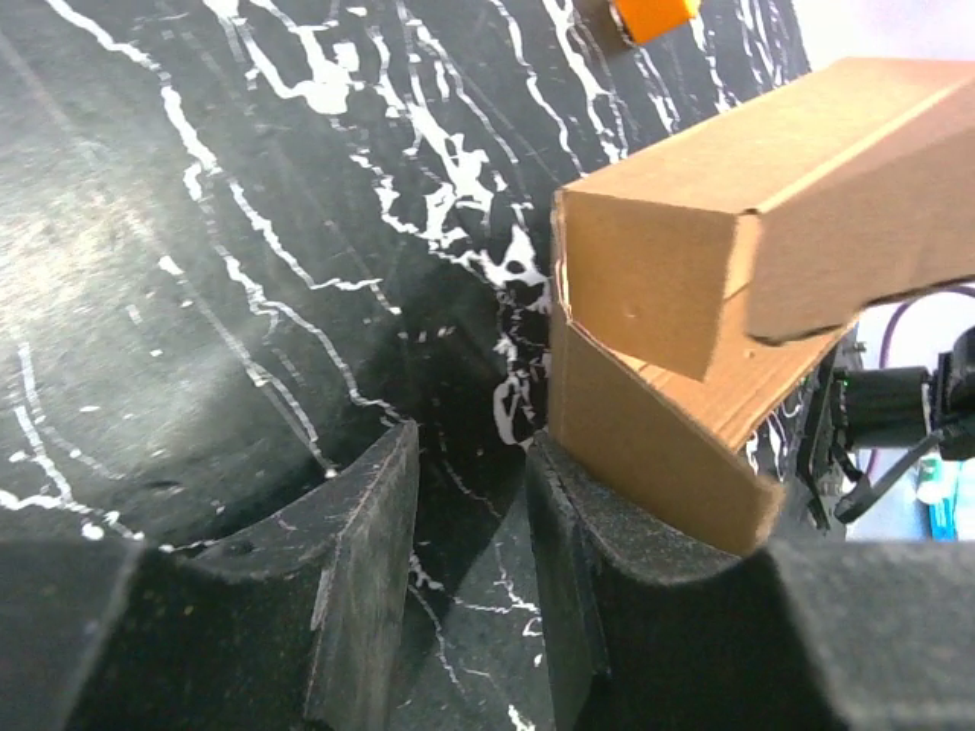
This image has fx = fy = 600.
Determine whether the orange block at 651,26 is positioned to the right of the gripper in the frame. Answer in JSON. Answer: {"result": true}
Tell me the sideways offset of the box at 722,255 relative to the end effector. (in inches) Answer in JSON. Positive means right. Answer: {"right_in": 2.0}
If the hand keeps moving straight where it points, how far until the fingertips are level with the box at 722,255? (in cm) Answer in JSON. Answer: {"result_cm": 1.3}
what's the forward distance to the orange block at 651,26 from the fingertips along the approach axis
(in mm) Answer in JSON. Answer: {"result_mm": 218}
